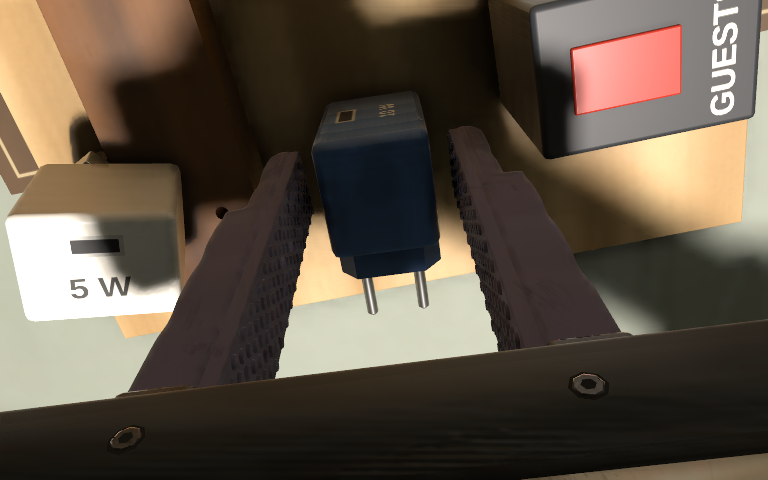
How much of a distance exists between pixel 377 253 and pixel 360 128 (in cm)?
4.3

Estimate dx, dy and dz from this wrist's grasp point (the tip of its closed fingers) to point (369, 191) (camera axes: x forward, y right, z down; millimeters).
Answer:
(-26, -2, 9)

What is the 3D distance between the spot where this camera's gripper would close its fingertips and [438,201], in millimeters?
45

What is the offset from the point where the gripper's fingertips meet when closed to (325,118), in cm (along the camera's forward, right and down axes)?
(-0.5, -1.8, -1.8)

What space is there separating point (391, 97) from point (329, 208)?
5.6 centimetres

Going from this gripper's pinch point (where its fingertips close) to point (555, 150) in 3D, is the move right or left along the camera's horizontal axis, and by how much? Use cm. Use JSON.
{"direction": "right", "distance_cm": 5.0}

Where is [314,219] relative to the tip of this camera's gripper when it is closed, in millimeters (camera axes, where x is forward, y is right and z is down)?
(40, -27, 15)

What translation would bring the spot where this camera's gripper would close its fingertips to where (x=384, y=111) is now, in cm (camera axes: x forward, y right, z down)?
(-1.0, 0.2, -1.9)

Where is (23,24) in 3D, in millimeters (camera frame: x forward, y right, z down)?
(212, -131, -78)

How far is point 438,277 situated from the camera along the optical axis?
0.853ft

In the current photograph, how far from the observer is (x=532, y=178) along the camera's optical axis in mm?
239

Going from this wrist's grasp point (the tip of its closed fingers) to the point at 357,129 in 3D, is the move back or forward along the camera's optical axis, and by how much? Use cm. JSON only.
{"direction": "back", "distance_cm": 2.4}

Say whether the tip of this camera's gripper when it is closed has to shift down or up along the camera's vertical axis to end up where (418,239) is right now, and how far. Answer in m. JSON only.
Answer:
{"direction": "down", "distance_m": 0.024}

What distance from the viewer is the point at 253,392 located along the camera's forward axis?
0.079 metres

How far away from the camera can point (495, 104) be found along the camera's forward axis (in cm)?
22.6

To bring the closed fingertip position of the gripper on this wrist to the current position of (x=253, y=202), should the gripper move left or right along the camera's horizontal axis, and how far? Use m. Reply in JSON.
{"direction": "left", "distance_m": 0.035}

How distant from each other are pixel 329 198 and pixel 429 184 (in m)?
0.031

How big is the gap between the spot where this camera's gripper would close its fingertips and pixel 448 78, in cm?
4.8

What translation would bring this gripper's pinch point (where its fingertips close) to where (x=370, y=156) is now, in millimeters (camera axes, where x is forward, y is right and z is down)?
(-31, -2, -1)

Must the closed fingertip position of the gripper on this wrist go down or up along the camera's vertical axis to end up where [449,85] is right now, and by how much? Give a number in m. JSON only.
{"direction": "up", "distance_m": 0.035}
